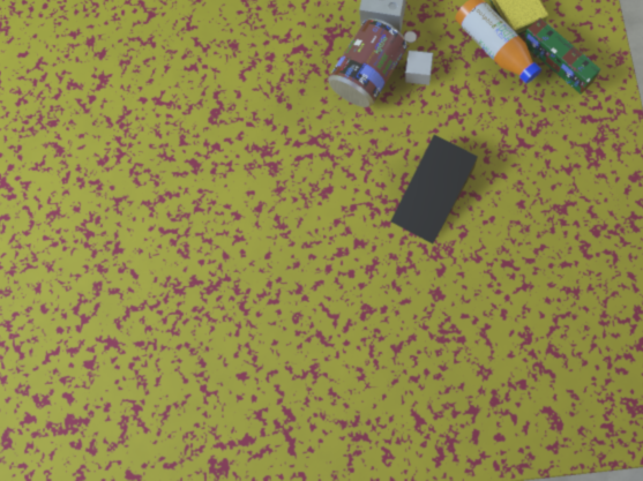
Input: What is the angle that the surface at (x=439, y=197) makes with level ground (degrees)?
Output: about 23°
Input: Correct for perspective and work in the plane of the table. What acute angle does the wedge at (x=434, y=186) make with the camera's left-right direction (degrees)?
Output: about 60°
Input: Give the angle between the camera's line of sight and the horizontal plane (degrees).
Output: about 76°
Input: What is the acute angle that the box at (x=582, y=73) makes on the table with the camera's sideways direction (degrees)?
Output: about 47°
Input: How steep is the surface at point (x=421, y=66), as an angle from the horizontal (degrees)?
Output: about 0°
